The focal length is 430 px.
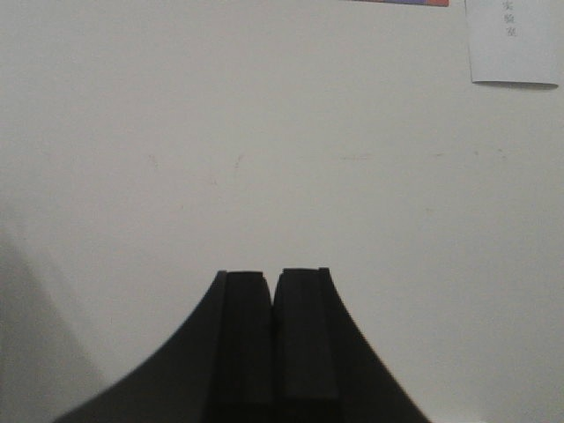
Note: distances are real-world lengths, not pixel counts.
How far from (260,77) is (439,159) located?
1.370 feet

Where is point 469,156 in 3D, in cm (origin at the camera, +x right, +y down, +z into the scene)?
(42.8, -7.7, 93.1)

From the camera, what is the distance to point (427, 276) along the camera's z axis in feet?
2.928

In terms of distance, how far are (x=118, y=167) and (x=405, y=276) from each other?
0.621m

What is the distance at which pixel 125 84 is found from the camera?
0.865 metres

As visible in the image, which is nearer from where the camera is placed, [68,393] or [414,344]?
[68,393]

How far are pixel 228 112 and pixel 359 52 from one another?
31.0 cm

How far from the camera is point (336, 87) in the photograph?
915 mm

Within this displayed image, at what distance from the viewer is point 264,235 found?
0.873 m

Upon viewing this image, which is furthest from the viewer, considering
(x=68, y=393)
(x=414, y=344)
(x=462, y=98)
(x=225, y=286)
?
(x=462, y=98)

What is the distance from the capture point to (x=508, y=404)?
0.880 m

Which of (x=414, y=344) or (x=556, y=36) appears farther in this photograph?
(x=556, y=36)

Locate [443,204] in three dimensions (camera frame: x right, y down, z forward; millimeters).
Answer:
(366, 26, 913)

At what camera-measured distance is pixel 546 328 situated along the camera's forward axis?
904mm

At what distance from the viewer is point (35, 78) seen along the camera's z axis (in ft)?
2.761

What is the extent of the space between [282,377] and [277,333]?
13 mm

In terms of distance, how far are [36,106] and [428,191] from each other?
0.808 meters

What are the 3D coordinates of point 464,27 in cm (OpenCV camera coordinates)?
(41.7, -35.2, 92.8)

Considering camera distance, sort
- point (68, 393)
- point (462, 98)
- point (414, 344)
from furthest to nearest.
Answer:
1. point (462, 98)
2. point (414, 344)
3. point (68, 393)

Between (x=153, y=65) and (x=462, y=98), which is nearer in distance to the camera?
(x=153, y=65)

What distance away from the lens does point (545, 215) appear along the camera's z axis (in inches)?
36.70

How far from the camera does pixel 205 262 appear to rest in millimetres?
858
